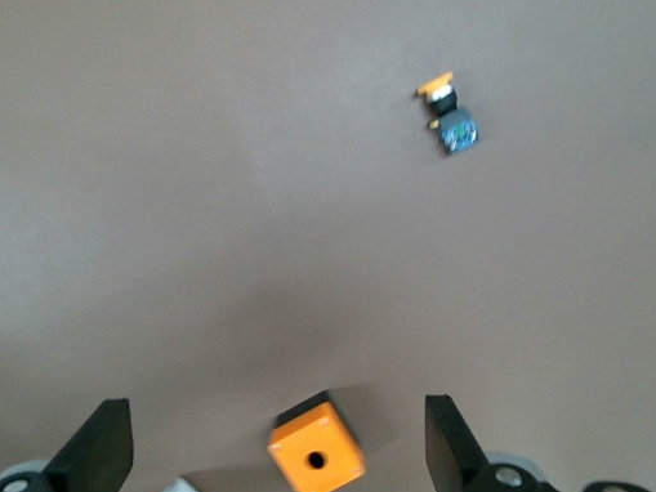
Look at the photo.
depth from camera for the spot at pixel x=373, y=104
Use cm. approximately 53 cm
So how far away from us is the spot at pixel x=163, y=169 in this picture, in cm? approximately 54 cm
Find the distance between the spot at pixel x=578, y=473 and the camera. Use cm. approximately 61 cm
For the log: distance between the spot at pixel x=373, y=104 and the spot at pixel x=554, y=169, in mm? approximately 209 mm
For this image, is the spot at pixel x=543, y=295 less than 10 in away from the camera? no
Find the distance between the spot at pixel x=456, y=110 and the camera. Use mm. approximately 506 mm
